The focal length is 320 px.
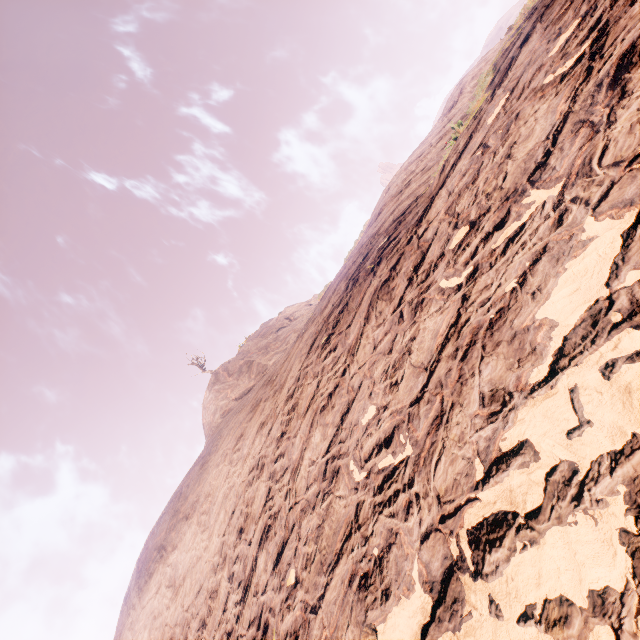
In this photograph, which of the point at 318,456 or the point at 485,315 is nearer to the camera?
the point at 485,315

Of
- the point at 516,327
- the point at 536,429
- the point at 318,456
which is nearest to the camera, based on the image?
the point at 536,429

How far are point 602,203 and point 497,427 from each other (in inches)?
73.4

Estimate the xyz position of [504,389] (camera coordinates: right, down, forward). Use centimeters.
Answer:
(146, 55, 253)

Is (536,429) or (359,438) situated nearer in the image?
(536,429)

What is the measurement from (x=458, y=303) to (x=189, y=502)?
16539 mm

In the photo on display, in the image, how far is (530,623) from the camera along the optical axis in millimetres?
1531

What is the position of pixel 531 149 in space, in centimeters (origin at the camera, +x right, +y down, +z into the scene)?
(261, -210, 395)

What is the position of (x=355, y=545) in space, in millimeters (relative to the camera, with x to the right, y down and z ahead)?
(423, 2689, 3816)

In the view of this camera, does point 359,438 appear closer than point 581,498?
No

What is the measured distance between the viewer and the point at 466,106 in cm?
1112

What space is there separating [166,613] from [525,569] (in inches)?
607

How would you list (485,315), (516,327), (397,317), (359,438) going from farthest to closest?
(397,317), (359,438), (485,315), (516,327)

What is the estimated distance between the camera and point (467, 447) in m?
2.65

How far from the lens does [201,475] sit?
52.2 feet

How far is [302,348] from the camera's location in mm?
10789

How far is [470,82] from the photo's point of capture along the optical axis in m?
12.4

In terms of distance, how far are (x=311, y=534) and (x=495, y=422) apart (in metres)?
4.11

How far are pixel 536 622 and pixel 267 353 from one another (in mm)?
27875

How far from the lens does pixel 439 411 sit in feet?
10.8

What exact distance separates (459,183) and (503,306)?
3.34 meters

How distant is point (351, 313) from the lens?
25.7 feet

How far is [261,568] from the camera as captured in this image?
682 cm
